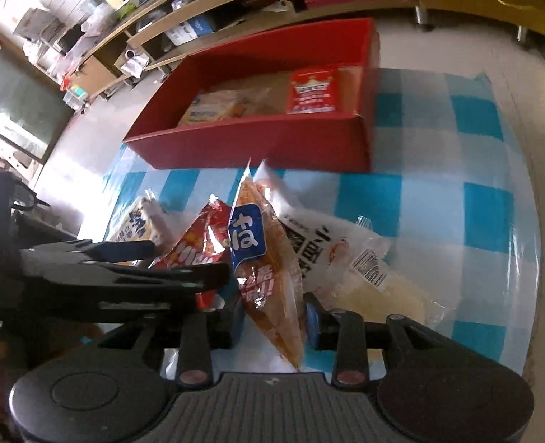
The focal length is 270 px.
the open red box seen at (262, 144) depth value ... 21.8cm
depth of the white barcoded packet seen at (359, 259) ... 18.1cm
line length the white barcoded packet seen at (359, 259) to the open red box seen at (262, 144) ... 12.0cm
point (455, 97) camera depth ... 20.9cm
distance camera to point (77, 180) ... 122.1cm
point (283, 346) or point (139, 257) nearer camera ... point (283, 346)
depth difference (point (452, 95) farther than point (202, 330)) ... 13.1cm
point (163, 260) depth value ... 23.7cm
